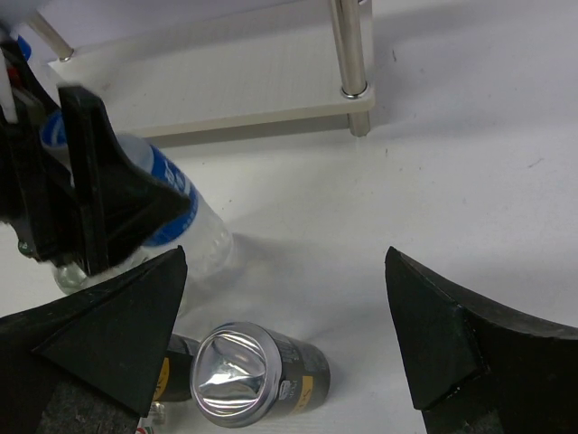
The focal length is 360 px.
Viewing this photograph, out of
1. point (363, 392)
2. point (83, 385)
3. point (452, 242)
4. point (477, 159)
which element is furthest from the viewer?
point (477, 159)

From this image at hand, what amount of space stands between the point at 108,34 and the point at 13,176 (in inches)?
24.31

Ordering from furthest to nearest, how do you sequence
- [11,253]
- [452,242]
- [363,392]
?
[11,253]
[452,242]
[363,392]

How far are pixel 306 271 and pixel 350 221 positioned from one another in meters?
0.071

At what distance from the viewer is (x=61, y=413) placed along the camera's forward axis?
2.98 inches

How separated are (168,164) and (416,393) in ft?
0.667

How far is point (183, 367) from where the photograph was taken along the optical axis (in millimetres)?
297

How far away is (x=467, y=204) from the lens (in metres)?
0.357

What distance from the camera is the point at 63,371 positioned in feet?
0.243

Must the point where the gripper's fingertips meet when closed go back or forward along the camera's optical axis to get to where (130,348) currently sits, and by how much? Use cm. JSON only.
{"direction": "back", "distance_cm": 4.7}

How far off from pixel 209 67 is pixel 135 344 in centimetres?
42.7

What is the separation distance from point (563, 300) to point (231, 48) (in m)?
0.459

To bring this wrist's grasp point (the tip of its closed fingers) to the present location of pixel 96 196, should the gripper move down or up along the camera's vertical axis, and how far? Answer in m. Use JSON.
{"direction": "up", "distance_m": 0.027}

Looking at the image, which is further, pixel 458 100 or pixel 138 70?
pixel 138 70

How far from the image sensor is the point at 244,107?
407 millimetres

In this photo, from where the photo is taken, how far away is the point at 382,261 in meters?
0.352

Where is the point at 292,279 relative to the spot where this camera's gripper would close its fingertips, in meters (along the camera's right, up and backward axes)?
(0.001, -0.048, -0.217)

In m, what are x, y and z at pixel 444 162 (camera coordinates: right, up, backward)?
(0.161, 0.057, -0.385)

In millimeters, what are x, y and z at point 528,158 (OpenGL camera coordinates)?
(240, 58, -364)

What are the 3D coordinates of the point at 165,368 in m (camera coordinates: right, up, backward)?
(-0.101, -0.118, -0.273)

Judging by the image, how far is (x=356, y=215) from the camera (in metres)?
0.382

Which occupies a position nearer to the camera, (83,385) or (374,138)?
(83,385)

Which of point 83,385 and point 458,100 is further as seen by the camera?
point 458,100

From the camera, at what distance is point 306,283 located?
1.185 feet

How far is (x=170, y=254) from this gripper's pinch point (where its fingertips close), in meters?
0.045

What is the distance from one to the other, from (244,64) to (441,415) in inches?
17.30

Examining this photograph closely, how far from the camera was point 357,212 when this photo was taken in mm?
384
